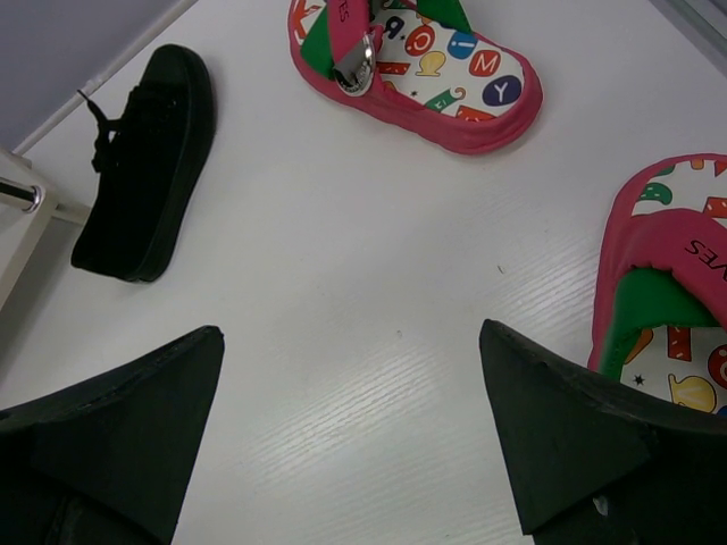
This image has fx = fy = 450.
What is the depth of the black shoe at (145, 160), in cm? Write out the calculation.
True size: about 23.8 cm
Edge pixels: (134, 280), (156, 51)
Size in pixels = sqrt((156 - 134)^2 + (280 - 51)^2) = 230 px
Depth = focal length * true size / size in pixels = 450 * 23.8 / 230 = 46.6 cm
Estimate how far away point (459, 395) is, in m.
0.326
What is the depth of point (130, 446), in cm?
9.1
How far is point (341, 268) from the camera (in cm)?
38.2
